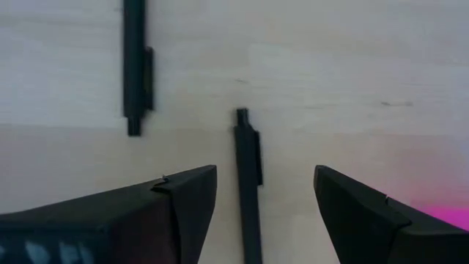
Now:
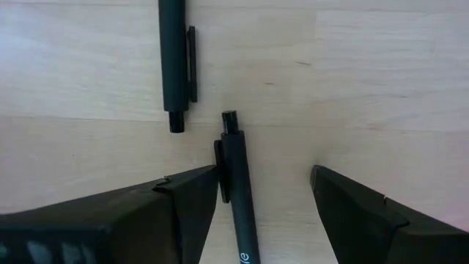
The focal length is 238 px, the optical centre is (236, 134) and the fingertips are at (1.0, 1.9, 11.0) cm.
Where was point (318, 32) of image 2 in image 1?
[251, 58]
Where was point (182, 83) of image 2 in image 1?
[140, 93]
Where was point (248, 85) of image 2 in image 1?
[196, 97]
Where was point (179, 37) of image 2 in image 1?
[139, 55]
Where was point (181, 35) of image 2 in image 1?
[141, 53]
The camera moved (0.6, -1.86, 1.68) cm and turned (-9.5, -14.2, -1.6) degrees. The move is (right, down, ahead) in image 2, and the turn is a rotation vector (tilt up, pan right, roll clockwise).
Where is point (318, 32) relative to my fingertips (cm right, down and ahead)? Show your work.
In image 1: (251, 58)
Lens distortion: small
Corrected for the turn = (251, 58) rotated by (9.5, 14.2, 1.6) degrees = (319, 7)
Disparity in y = 7 - 32 = -25 px
Pixels from centre = 7 - 134 = -127 px
Depth = (focal length * move down - pixels from centre * move ahead) / disparity = (238 * (-1.86) - (-127) * 1.68) / (-25) = (-442.68 - (-213.36)) / (-25) = -229.32 / (-25) = 9.2 cm
Right of the camera = (x - centre x) * depth / focal length = (318 - 236) * 9.2 / 238 = 3.2 cm
Down from the camera = (y - centre y) * depth / focal length = (32 - 134) * 9.2 / 238 = -3.9 cm
Offset = (right, down, depth) - fingertips = (3.2, -3.9, 9.2) - (1.0, 1.9, 11.0) = (2.2, -5.8, -1.8) cm
Between the fingers? no
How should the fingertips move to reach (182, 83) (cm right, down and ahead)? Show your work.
In image 1: (140, 93)
Lens distortion: small
Corrected for the turn = (140, 93) rotated by (9.5, 14.2, 1.6) degrees = (203, 53)
Disparity in y = 53 - 83 = -30 px
Pixels from centre = 53 - 134 = -81 px
Depth = (focal length * move down - pixels from centre * move ahead) / disparity = (238 * (-1.86) - (-81) * 1.68) / (-30) = (-442.68 - (-136.08)) / (-30) = -306.6 / (-30) = 10.2 cm
Right of the camera = (x - centre x) * depth / focal length = (182 - 236) * 10.2 / 238 = -2.3 cm
Down from the camera = (y - centre y) * depth / focal length = (83 - 134) * 10.2 / 238 = -2.2 cm
Offset = (right, down, depth) - fingertips = (-2.3, -2.2, 10.2) - (1.0, 1.9, 11.0) = (-3.3, -4.1, -0.8) cm
Between the fingers? no
